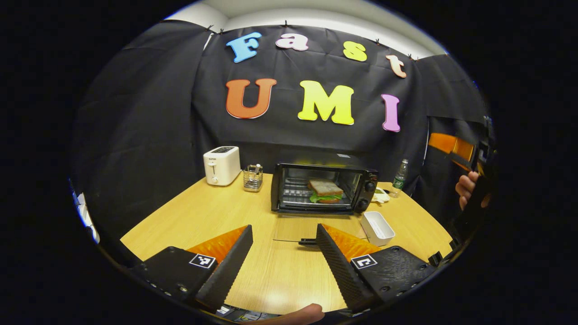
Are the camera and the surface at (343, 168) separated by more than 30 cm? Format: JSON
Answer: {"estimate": true}
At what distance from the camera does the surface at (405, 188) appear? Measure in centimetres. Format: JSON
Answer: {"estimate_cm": 78}
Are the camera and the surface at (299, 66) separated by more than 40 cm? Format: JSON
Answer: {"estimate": true}
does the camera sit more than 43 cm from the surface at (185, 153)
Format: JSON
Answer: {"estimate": true}
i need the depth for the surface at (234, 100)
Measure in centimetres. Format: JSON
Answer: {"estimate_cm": 72}
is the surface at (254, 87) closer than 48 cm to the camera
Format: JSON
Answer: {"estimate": false}
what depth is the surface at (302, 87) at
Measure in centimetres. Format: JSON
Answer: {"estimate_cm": 71}
